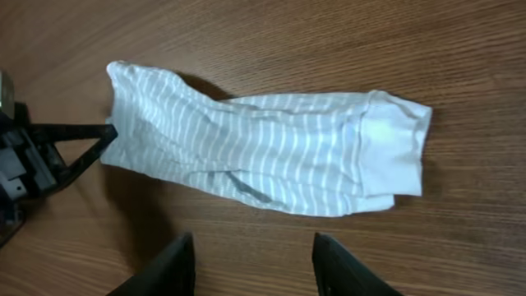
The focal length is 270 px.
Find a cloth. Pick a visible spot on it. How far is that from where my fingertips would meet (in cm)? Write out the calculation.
Where the fingertips would meet: at (259, 245), depth ≈ 9.5 cm
Cloth: at (313, 154), depth ≈ 20.4 cm
Ahead = object depth - fingertip depth = 20.4 - 9.5 = 10.9 cm
Right of the fingertips ≈ 4.1 cm
Down from the fingertips ≈ -2.9 cm
Total distance = √(ahead² + right² + down²) = √(10.9² + 4.1² + (-2.9)²) = 12.0 cm
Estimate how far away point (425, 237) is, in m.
0.175
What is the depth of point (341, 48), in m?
0.201
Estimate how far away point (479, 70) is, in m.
0.162
